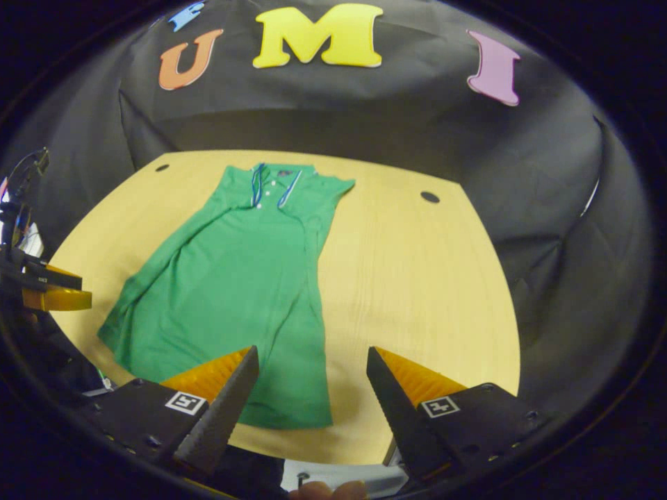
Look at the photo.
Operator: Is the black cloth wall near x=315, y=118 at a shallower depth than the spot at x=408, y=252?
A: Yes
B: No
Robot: B: No
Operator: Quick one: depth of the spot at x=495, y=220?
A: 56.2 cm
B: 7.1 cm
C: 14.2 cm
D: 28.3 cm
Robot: A: 56.2 cm
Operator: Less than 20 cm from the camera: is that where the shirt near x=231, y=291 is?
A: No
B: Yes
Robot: A: No
